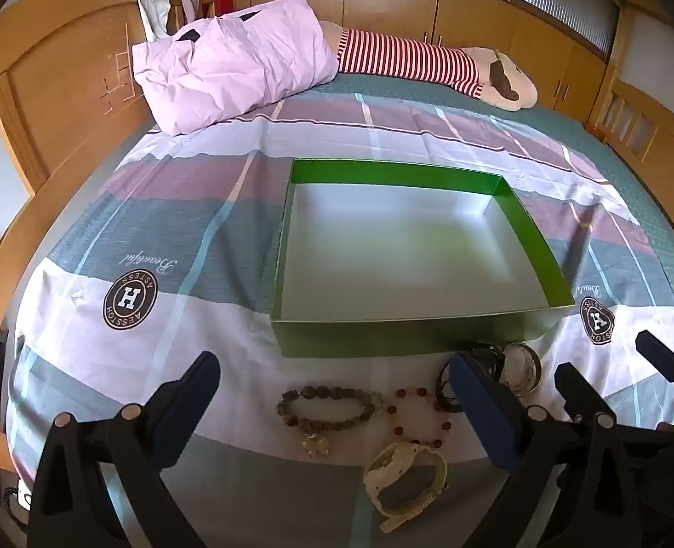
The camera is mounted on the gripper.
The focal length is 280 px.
Measure the straight-line distance from the surface at (360, 466) to the surface at (406, 432).
A: 2.1 centimetres
B: 4.8 centimetres
C: 3.2 centimetres
Answer:
B
From this vantage point, how far off is the surface at (360, 466)?
A: 9.8 centimetres
B: 18.9 centimetres
C: 5.1 centimetres
D: 2.6 centimetres
Answer:
B
Report the point-to-point distance between the surface at (488, 194) and the surface at (393, 471).
A: 56.3 centimetres
B: 35.3 centimetres
Answer:
B
How much further from the lens than the surface at (393, 471) is the surface at (488, 194)?
A: 33.6 centimetres
B: 18.4 centimetres
Answer:
B
